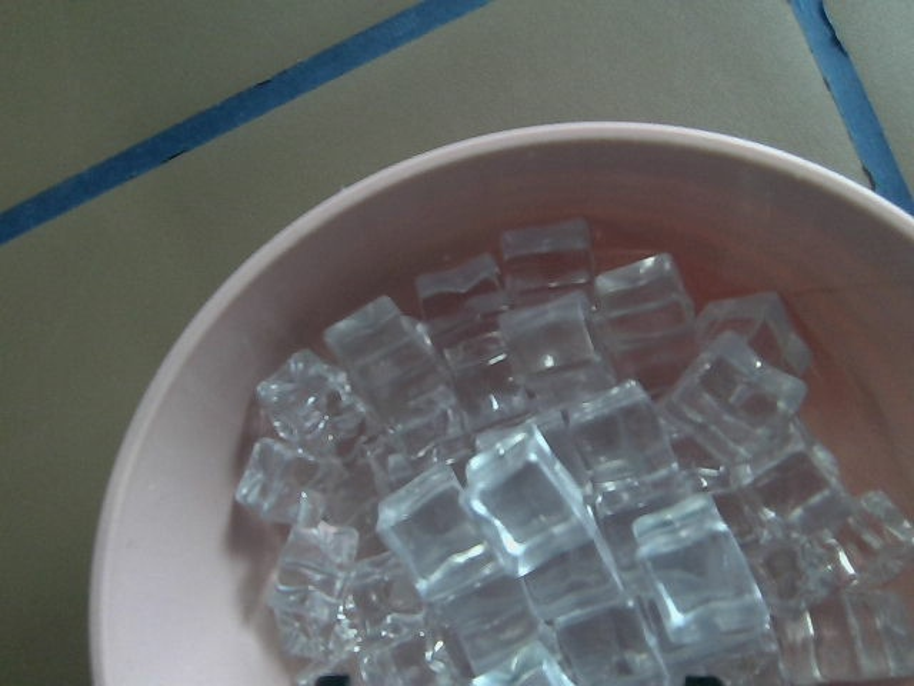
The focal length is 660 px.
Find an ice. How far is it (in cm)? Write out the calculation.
Location: (426, 528)
Edge pixels: (405, 486), (464, 584)
Size in the image = √((464 − 405)² + (584 − 486)²) = 114 px
Physical size ≈ 2.9 cm
Depth = focal length × physical size / size in the image = 660 × 2.9 / 114 = 16.8 cm
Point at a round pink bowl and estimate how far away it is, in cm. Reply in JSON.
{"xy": [750, 217], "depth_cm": 14.2}
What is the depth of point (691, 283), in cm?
17.1
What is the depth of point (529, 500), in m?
0.161
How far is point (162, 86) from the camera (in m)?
0.227
